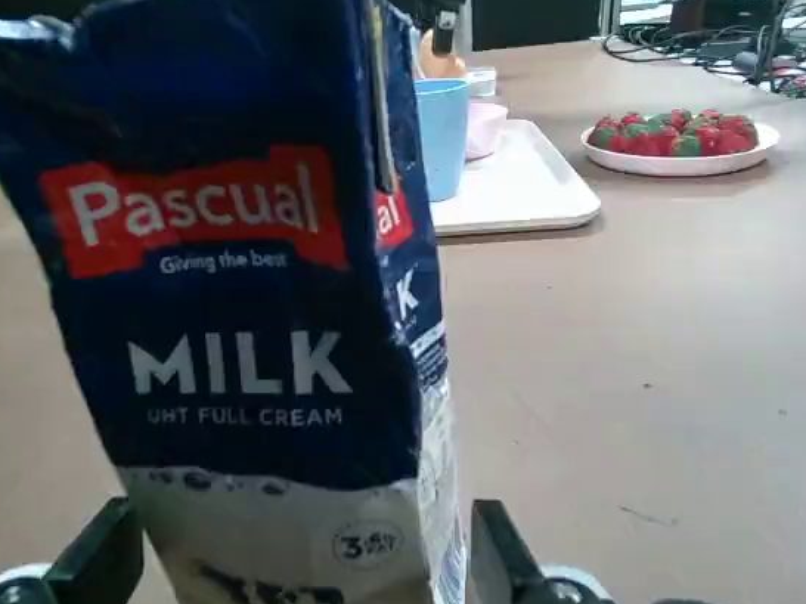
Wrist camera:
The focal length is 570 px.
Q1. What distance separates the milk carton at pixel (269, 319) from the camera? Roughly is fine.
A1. 4 inches

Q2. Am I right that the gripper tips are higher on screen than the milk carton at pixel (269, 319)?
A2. no

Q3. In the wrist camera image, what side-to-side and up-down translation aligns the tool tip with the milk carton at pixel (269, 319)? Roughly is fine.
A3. left: 0 inches, up: 2 inches

